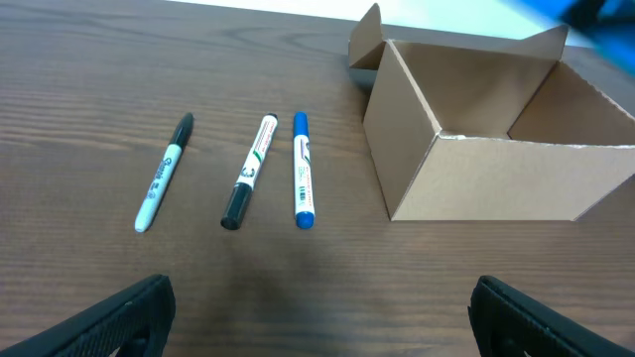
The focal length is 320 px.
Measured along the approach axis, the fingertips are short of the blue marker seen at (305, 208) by 151 mm.
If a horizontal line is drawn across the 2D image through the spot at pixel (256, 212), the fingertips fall below it.
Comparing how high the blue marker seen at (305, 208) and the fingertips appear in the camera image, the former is higher.
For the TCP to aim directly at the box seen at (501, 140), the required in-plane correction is 120 mm to the right and 3 mm up.
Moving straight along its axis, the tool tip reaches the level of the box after 129 mm.
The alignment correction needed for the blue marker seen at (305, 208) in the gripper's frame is 11 mm to the left and 63 mm down.
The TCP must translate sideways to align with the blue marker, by 11 mm to the left.
